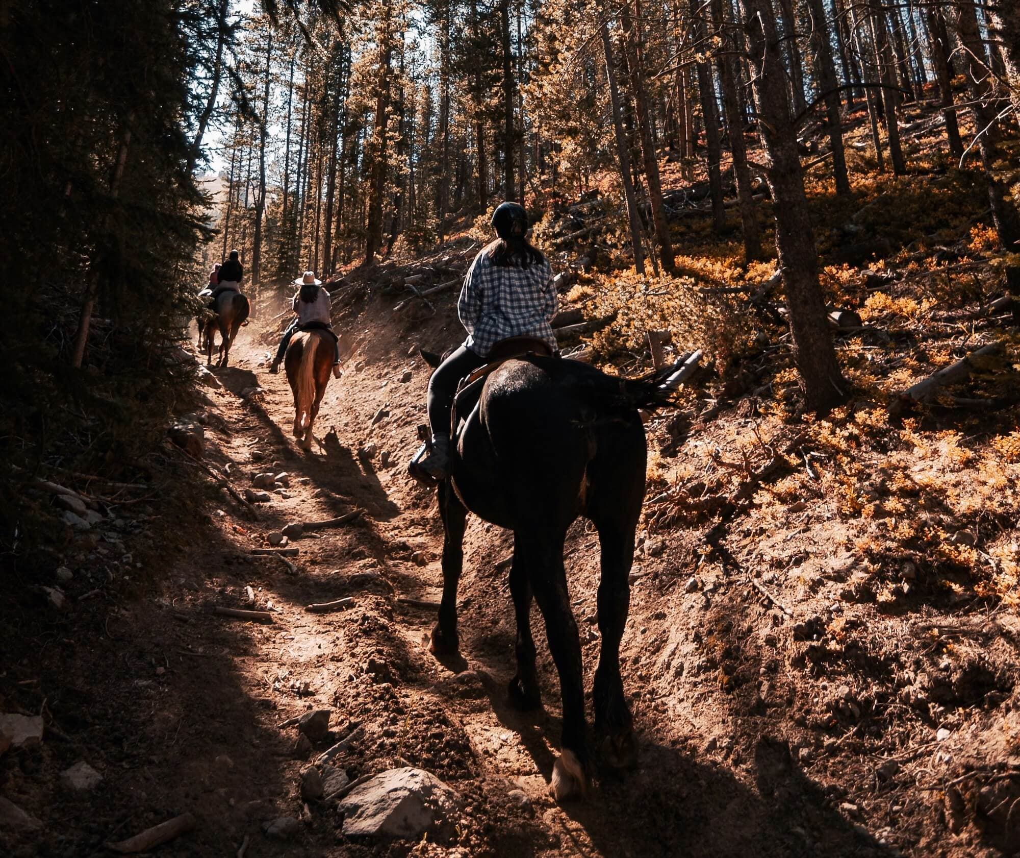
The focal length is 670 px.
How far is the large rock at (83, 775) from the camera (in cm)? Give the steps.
Opposite edges: (68, 767), (93, 789)
Actual size ≈ 15.9 cm
Size in the image = sqrt((93 - 68)^2 + (789 - 767)^2) = 33 px
Distance from the camera = focal length * actual size / size in the image = 670 * 15.9 / 33 = 322.8 cm
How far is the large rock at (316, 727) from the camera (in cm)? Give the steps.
Opposite edges: (314, 709), (314, 741)
Actual size ≈ 19.2 cm
Size in the image = 741 - 709 = 32 px
Distance from the camera = focal length * actual size / size in the image = 670 * 19.2 / 32 = 402.0 cm
